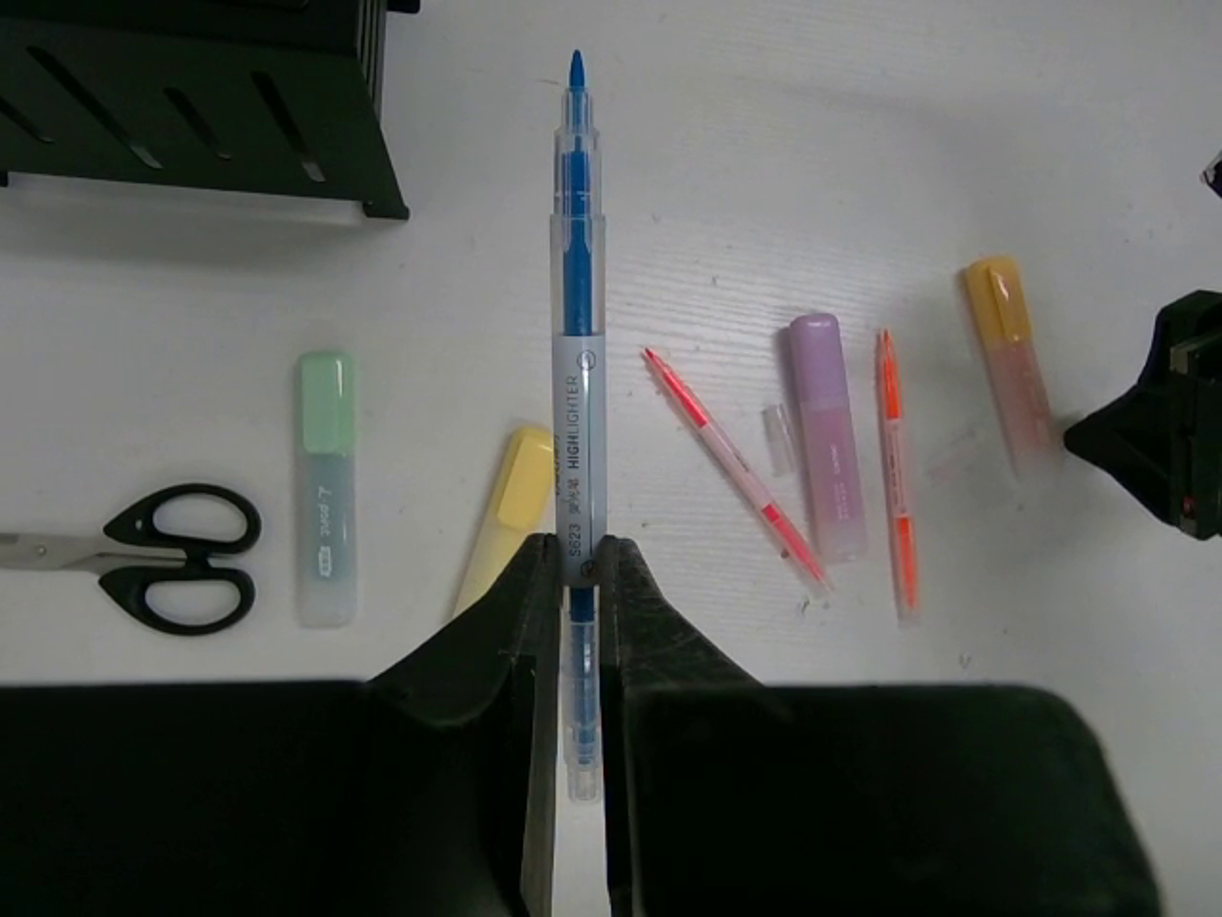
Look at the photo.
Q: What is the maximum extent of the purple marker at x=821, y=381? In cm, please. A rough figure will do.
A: 12
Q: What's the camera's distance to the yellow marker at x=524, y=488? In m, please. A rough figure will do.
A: 0.33
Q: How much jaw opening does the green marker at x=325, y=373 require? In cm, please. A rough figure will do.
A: 2
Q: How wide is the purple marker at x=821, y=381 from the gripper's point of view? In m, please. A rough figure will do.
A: 0.02
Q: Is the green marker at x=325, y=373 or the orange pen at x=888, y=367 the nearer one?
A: green marker
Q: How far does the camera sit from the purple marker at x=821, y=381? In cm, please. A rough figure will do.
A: 35
